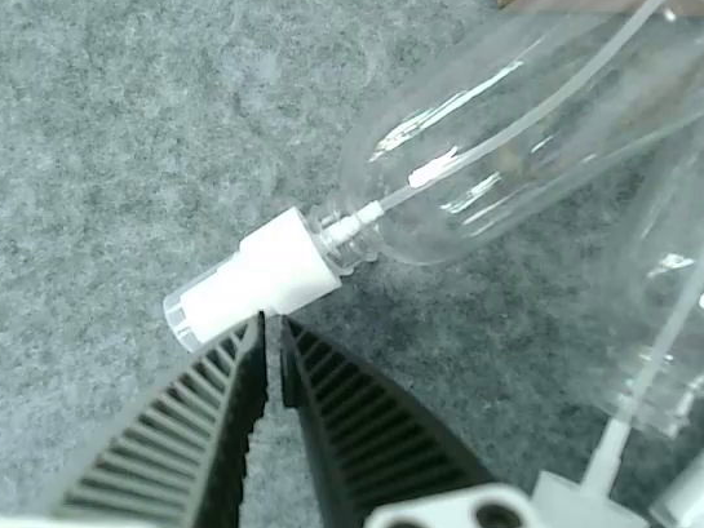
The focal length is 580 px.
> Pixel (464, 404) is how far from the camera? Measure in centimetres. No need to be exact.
14 cm
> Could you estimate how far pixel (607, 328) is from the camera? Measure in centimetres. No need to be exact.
14 cm
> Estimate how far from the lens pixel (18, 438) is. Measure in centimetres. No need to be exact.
15 cm
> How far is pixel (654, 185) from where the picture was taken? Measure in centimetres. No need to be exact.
14 cm
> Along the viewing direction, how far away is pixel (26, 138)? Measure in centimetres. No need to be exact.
16 cm
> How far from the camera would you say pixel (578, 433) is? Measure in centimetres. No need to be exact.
14 cm
